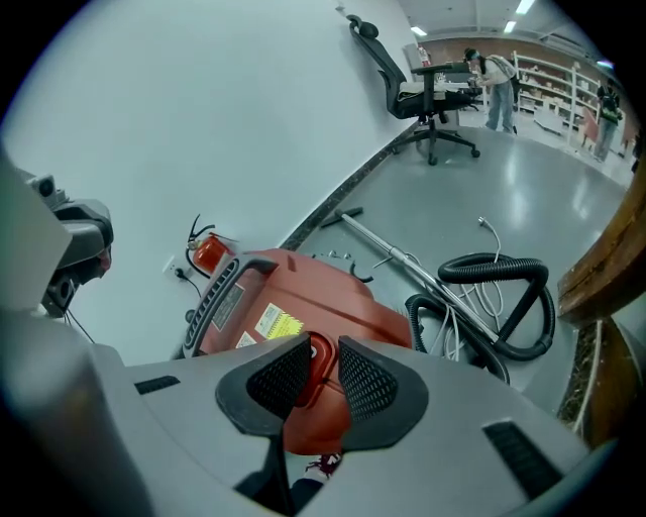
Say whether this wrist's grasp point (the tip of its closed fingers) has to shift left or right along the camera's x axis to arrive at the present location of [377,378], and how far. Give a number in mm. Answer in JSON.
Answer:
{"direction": "right", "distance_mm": 33}

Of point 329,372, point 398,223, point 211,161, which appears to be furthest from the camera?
point 398,223

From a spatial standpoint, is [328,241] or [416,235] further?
[328,241]

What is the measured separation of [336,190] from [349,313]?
0.924 m

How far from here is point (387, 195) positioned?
830 millimetres

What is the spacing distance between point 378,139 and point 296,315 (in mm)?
1387

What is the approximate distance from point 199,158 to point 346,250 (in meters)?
0.731

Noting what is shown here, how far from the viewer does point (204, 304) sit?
0.121 m

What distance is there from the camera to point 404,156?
3.402 feet

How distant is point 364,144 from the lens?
92.0 cm

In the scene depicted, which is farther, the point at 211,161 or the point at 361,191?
the point at 361,191

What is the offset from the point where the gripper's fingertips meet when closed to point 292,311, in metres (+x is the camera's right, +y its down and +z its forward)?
(-0.022, -0.006, 0.025)

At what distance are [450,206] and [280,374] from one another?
890 millimetres

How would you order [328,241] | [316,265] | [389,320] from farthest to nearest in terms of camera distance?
[328,241]
[316,265]
[389,320]

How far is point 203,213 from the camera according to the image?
49.6cm

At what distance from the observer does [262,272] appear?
0.164 meters

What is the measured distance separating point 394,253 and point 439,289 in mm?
193

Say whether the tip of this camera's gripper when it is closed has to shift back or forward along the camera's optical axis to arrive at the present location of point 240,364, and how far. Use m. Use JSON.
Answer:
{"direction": "back", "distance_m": 0.044}

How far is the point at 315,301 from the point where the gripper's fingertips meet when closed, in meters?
0.030

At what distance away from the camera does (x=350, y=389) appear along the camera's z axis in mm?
85

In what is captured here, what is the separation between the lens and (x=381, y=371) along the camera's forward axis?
6.2 cm

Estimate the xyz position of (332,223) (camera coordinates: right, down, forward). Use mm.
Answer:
(46, -209, 866)

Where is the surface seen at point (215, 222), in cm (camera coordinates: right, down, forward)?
(-44.8, -15.3, 54.0)

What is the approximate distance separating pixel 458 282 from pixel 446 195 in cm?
64.2

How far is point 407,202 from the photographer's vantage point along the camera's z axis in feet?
2.398

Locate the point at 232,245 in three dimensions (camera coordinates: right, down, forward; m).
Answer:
(-0.413, -0.062, 0.623)

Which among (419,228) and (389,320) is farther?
(419,228)
